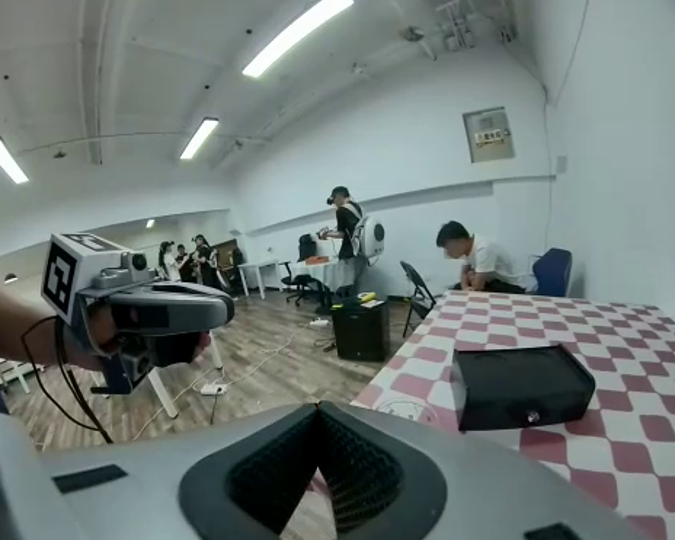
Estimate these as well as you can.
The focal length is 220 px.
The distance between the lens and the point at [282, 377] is 1.7 m.
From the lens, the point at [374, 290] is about 3.4 m away.
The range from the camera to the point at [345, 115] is 2.9 m.
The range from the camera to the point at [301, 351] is 2.1 m.
